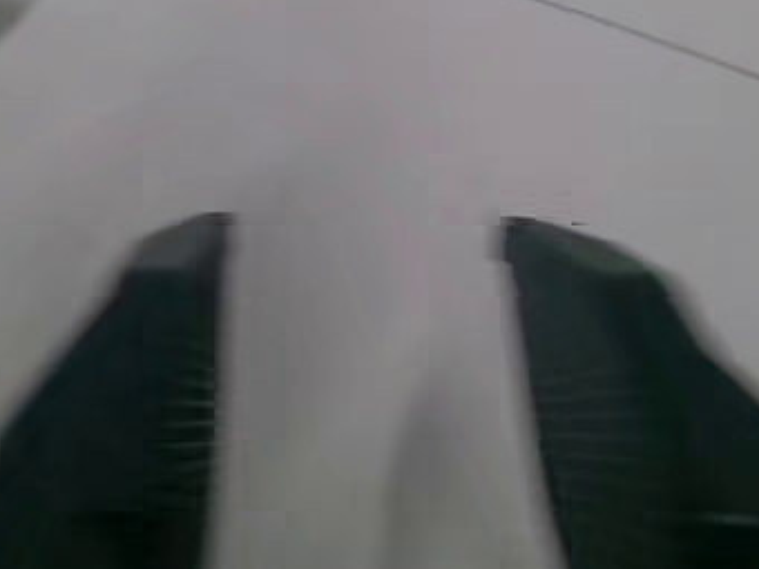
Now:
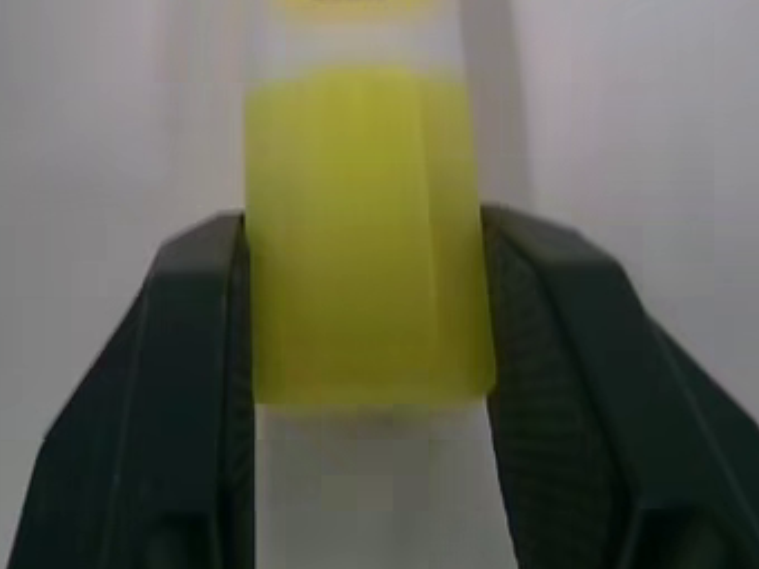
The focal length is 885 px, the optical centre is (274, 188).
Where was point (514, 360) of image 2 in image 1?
on the gripper
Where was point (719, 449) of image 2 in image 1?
on the gripper
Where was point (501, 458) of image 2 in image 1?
on the gripper
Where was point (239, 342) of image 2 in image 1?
on the gripper
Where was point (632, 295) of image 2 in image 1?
on the gripper
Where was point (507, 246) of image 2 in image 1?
on the gripper
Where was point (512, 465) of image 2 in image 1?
on the gripper
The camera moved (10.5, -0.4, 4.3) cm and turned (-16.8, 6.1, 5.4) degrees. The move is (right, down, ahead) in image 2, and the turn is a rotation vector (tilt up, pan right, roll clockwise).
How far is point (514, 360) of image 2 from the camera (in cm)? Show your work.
In image 1: it moves with the camera, so can't triangulate
Estimated depth ≈ 7.8 cm
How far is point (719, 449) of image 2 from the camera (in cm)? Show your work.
In image 1: it moves with the camera, so can't triangulate
Estimated depth ≈ 6.2 cm
